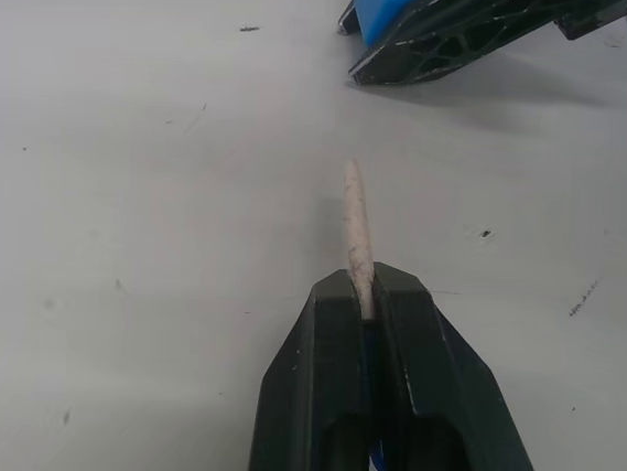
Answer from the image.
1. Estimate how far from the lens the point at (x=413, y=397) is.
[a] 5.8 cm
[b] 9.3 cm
a
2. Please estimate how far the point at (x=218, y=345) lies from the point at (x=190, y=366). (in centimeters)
0.8 cm.
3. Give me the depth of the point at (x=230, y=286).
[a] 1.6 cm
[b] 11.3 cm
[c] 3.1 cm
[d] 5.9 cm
b
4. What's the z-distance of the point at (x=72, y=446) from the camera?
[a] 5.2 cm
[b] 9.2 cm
b
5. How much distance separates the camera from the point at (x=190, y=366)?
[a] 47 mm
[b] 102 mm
b
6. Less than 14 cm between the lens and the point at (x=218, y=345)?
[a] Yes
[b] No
a
